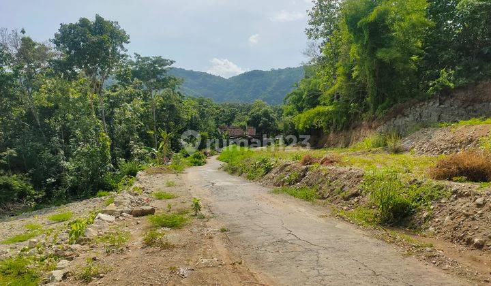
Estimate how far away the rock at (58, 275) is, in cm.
450.8
